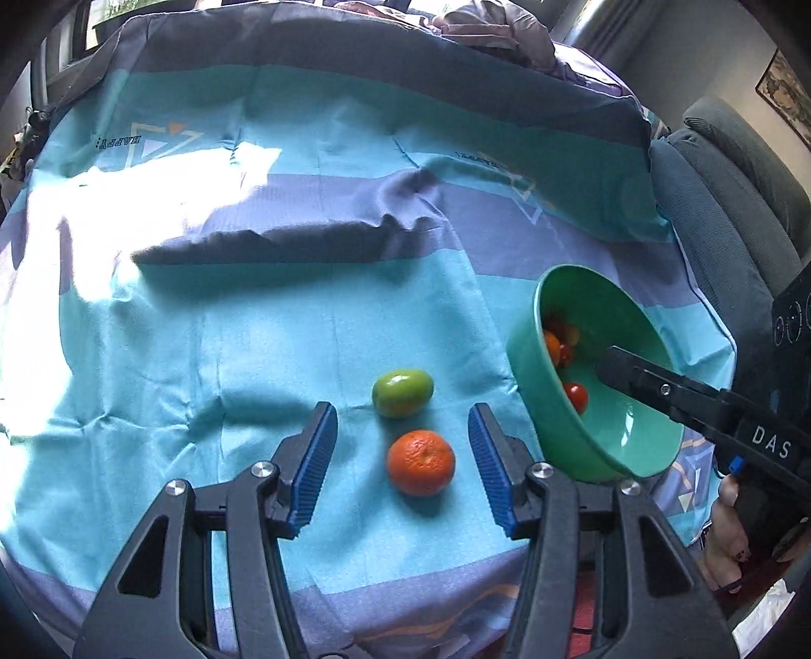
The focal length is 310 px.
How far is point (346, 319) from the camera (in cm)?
24.1
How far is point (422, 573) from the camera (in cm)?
13.8
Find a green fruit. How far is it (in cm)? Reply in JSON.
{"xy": [401, 392], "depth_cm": 19.4}
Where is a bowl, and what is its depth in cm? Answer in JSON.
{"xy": [621, 438], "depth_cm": 24.9}
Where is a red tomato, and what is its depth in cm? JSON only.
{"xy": [581, 397], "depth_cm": 23.8}
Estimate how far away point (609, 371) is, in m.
0.123
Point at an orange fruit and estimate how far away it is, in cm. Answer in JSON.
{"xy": [420, 463], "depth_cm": 16.6}
